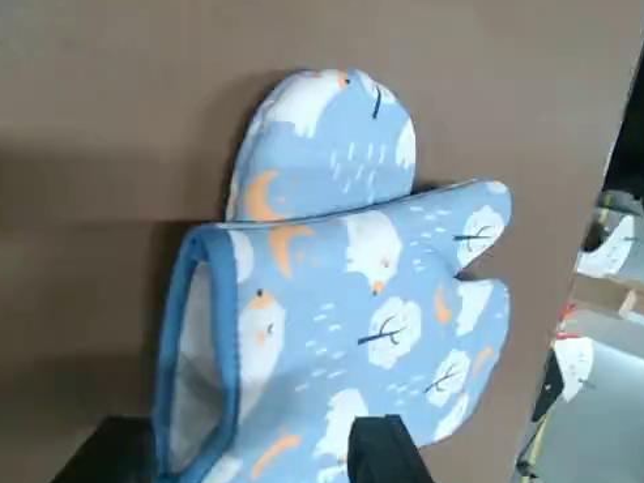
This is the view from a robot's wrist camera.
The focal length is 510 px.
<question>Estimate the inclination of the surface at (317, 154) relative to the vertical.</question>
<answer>88°</answer>
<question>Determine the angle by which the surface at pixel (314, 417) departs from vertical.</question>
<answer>84°</answer>
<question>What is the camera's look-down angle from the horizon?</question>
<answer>48°</answer>
